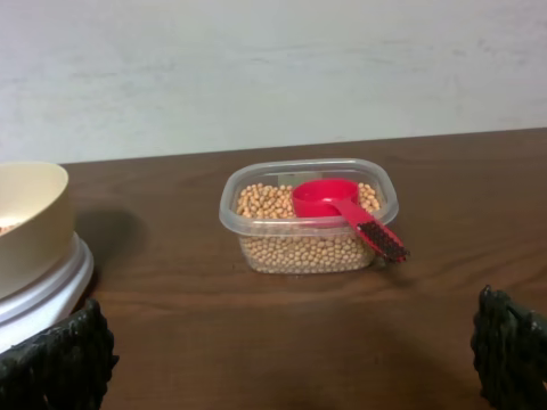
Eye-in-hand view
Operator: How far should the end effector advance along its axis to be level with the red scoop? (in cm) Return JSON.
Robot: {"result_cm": 22.2}
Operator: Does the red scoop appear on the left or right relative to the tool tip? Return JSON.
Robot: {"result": "right"}
